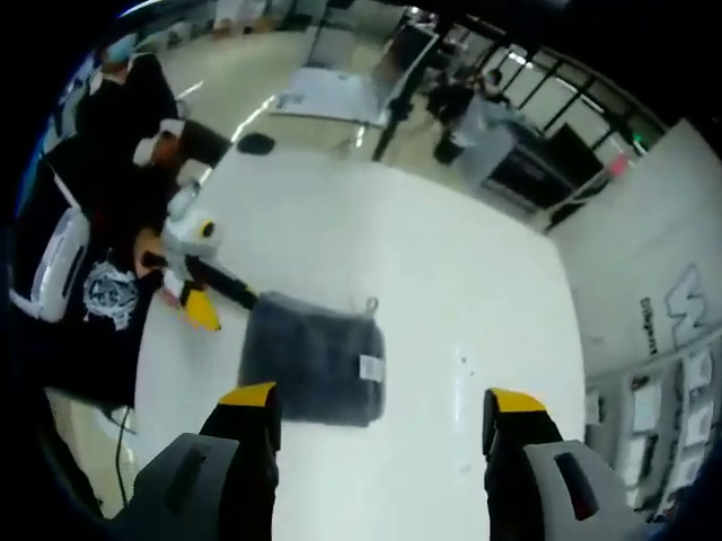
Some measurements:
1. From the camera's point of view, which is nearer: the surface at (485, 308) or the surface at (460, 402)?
The surface at (460, 402)
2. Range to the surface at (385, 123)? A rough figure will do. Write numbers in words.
Forty-six centimetres
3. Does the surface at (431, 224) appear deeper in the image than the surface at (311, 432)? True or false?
True
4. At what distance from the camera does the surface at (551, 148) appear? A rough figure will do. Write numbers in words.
One hundred ninety centimetres
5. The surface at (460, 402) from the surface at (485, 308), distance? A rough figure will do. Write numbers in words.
Twenty-two centimetres
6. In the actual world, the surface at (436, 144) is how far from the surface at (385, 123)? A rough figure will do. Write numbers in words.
Two hundred thirteen centimetres
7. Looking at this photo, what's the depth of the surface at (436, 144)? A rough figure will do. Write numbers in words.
Two hundred nineteen centimetres
